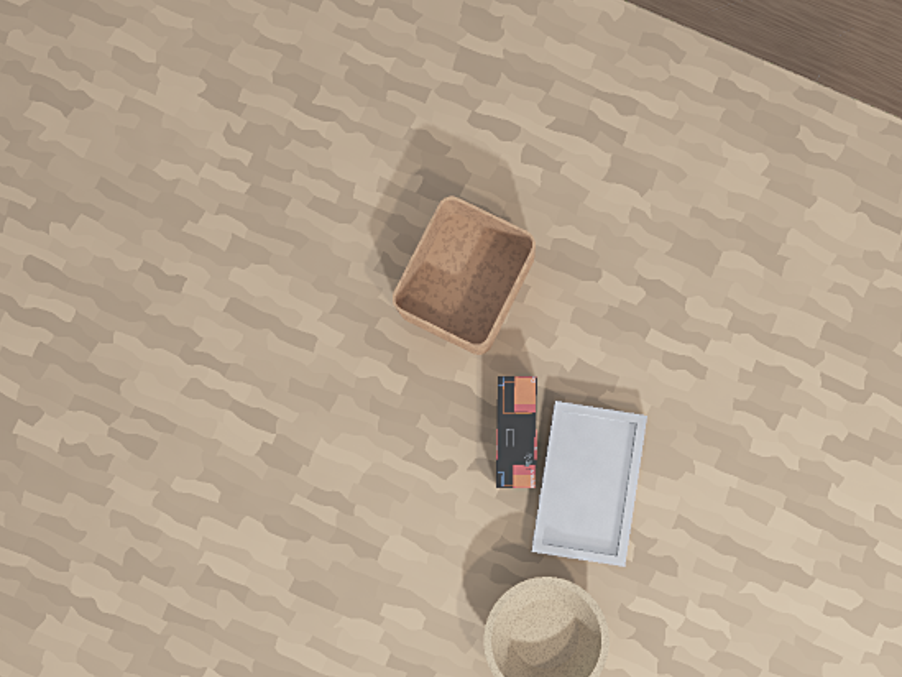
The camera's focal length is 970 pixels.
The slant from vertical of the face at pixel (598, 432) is 90°.
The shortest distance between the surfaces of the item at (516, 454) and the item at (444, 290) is 2.1 cm.
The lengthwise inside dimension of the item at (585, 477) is 9.1 cm.
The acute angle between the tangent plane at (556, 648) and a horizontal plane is 0°.
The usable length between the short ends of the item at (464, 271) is 8.2 cm.
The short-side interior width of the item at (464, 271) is 6.7 cm.
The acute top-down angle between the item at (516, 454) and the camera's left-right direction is 89°.
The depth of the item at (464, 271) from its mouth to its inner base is 3.7 cm.
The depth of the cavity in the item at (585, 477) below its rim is 0.8 cm.
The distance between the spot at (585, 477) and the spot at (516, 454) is 5.4 cm.
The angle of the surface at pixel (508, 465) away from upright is 90°.
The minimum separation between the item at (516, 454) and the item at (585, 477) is 0.4 cm.
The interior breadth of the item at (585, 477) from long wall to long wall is 5.1 cm.
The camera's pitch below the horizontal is 81°.
